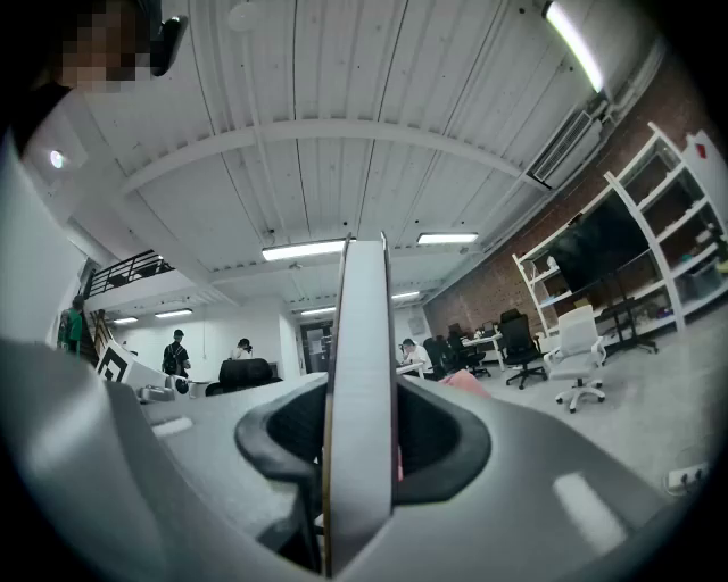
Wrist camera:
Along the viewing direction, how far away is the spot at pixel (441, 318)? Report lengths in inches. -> 211.3 in.
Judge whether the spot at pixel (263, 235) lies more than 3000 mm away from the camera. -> No.
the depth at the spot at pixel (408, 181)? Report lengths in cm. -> 192.2 cm.
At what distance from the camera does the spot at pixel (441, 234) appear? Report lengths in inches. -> 98.5 in.
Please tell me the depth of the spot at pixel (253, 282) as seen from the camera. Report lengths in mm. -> 3249 mm.
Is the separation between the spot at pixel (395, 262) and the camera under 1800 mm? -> No.
